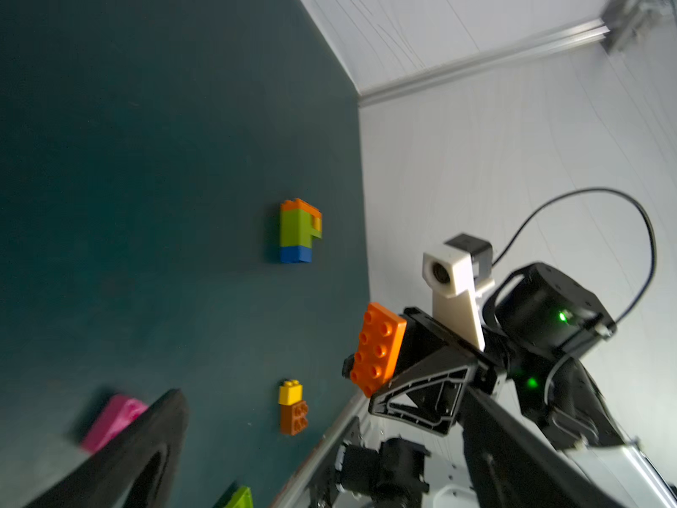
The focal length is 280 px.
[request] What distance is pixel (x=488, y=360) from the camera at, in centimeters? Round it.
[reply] about 23 cm
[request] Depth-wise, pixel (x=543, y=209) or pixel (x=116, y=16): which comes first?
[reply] pixel (x=116, y=16)
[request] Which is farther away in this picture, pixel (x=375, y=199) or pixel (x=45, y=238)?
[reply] pixel (x=375, y=199)
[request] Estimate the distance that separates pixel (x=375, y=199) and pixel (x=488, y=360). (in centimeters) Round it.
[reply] about 59 cm
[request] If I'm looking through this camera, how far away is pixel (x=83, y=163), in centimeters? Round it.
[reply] about 18 cm
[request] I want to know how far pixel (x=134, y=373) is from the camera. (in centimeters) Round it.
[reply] about 20 cm
